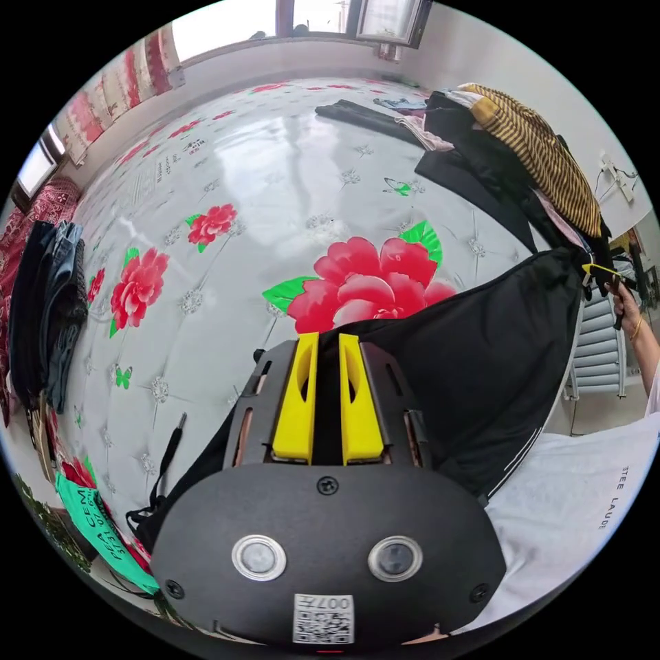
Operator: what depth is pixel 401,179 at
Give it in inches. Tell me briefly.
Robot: Pixel 401,179 lies at roughly 10.8 in from the camera.
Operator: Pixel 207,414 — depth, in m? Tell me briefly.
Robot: From the lens, pixel 207,414 is about 0.188 m away.
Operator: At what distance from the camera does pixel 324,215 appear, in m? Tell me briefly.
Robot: Pixel 324,215 has a depth from the camera of 0.246 m.
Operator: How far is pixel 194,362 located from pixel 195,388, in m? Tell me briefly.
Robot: Measured in 3D, the distance from pixel 194,362 to pixel 195,388 is 0.031 m.
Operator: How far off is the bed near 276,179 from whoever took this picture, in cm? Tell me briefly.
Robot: The depth of the bed near 276,179 is 26.3 cm.
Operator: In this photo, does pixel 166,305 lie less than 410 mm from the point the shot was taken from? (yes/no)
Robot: yes
